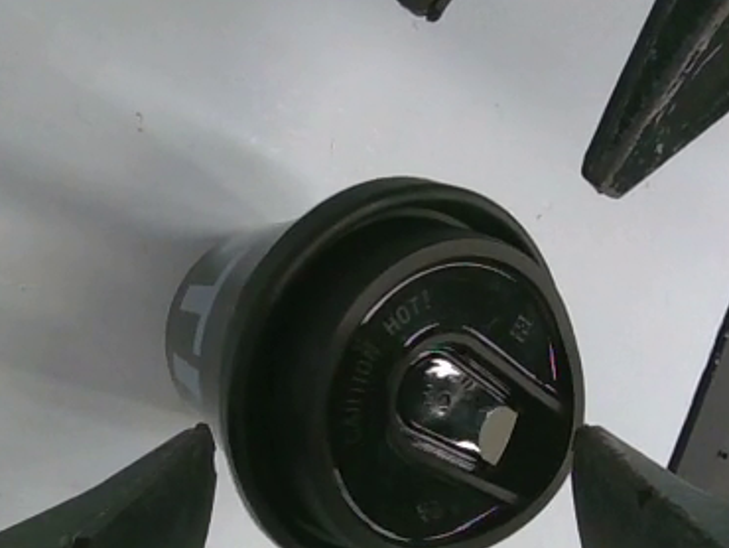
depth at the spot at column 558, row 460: 16.9 centimeters.
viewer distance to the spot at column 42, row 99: 21.8 centimeters.
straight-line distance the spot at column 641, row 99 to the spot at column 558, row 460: 8.3 centimeters.
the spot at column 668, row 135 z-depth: 13.1 centimeters.
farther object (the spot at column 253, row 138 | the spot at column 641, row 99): The spot at column 253, row 138.
